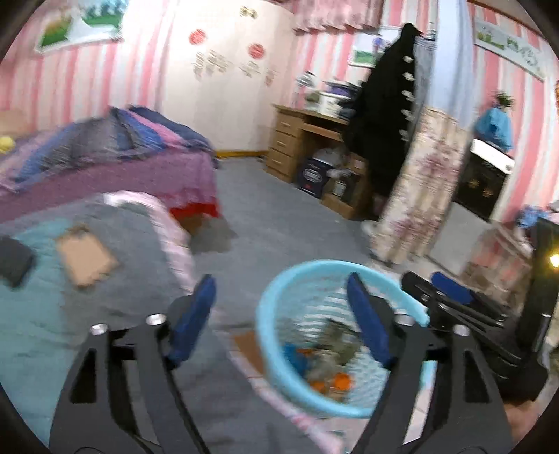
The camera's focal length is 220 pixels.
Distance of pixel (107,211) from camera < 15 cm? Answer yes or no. No.
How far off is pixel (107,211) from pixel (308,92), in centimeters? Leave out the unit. 240.2
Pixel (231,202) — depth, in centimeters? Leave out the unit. 154.8
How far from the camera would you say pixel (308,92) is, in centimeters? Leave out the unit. 211.4
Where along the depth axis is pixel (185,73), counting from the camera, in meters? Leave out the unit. 1.619
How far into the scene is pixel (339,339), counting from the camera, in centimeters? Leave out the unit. 37.1
